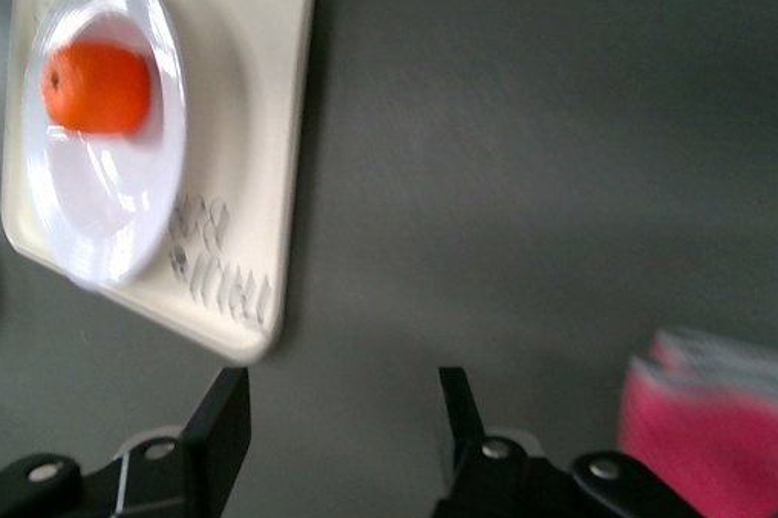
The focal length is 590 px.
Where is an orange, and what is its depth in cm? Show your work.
Position in the image: (97, 86)
Opposite edges: (94, 134), (99, 39)
Size in the image = sqrt((99 - 94)^2 + (134 - 39)^2) = 95 px
True size ≈ 6.4 cm
Distance from the camera = focal length * true size / size in the image = 590 * 6.4 / 95 = 39.7 cm
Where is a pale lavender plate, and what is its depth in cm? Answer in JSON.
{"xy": [103, 210], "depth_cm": 46.9}
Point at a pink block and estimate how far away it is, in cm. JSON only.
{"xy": [731, 440], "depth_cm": 19.2}
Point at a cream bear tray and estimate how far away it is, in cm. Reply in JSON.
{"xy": [256, 26], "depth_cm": 35.6}
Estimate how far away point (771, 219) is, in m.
0.20
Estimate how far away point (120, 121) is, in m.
0.41
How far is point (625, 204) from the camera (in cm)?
22.9
